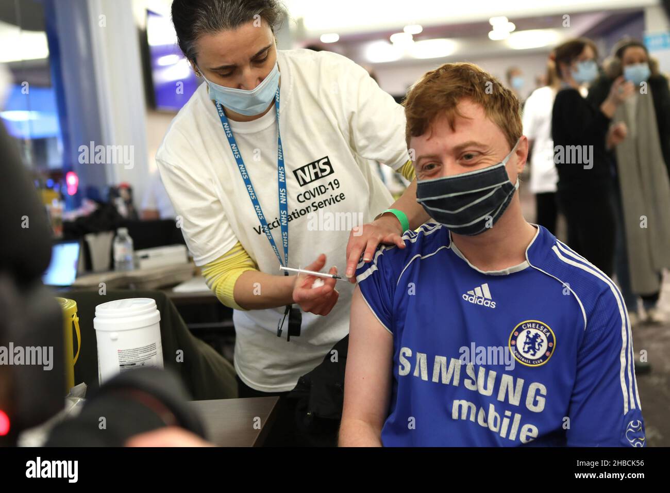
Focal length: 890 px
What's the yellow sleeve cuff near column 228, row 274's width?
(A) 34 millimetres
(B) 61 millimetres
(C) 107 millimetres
(C) 107 millimetres
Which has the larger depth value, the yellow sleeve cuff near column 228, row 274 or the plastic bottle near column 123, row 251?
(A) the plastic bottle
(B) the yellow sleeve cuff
(A) the plastic bottle
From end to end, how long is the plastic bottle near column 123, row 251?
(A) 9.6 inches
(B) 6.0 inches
(B) 6.0 inches
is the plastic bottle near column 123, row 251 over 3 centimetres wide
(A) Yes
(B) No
(A) Yes
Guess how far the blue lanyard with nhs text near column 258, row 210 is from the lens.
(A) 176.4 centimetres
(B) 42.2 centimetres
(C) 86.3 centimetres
(A) 176.4 centimetres
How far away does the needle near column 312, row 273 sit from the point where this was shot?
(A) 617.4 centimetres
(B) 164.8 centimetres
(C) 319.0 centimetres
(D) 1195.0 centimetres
(B) 164.8 centimetres
